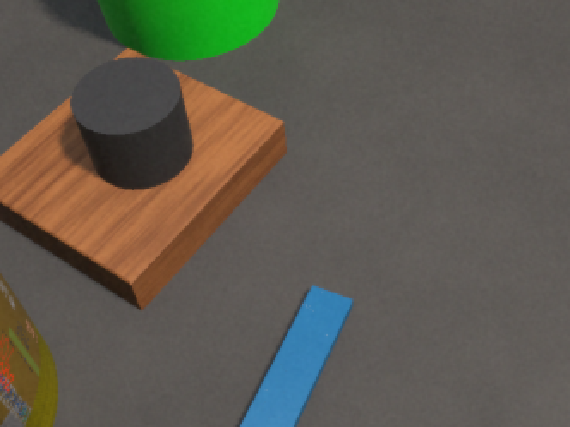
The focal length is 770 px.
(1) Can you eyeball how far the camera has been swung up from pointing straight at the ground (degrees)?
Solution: 38
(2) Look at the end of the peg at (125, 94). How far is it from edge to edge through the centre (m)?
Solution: 0.030
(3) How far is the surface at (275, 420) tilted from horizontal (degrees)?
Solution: 0
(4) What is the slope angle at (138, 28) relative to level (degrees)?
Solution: 85
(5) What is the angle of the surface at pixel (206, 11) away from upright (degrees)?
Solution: 5
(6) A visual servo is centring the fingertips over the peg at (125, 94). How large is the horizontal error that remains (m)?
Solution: 0.114
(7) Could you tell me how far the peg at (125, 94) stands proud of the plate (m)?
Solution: 0.022
